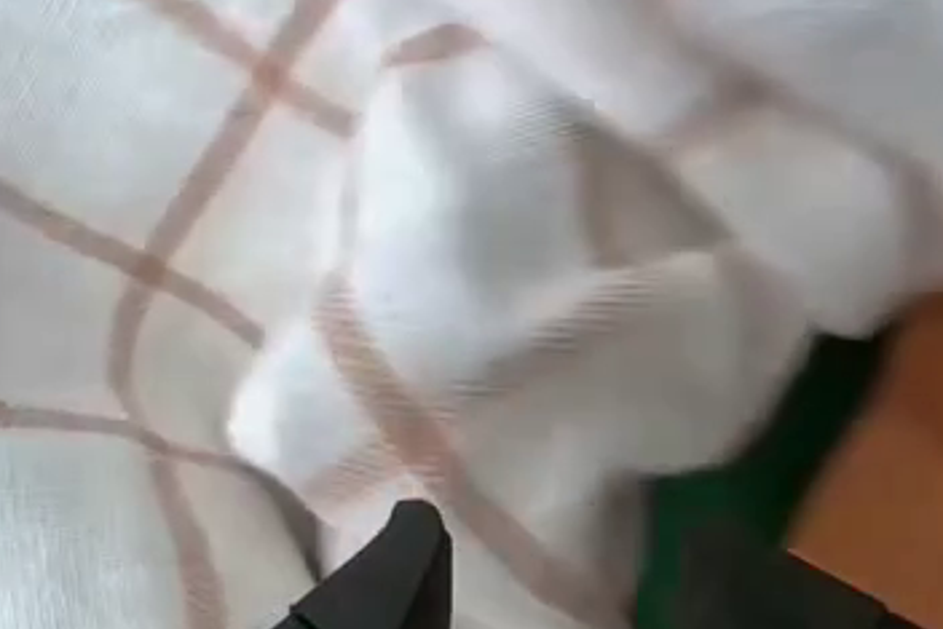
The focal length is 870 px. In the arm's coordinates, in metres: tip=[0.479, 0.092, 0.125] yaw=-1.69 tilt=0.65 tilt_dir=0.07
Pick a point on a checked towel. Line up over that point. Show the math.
Checked towel: pixel (226, 309)
Where the gripper would land: (564, 566)
Gap right in the picture: about -0.074 m
Gap up in the picture: about 0.060 m
Picture right, in the arm's axes = (cos(yaw), sin(yaw)) = (cos(-1.69), sin(-1.69)) = (-0.119, -0.993)
Picture up, in the arm's axes = (-sin(yaw), cos(yaw)) = (0.993, -0.119)
Move = gap right * picture right + gap up * picture up = -0.074 * (-0.119, -0.993) + 0.060 * (0.993, -0.119) = (0.068, 0.066) m
New position = tip + move = (0.479, 0.092) + (0.068, 0.066) = (0.547, 0.158) m
Distance to move = sqrt(0.068^2 + 0.066^2) = 0.095 m
Lined up to begin with (within 0.02 m)? 0.095 >= 0.02, so no
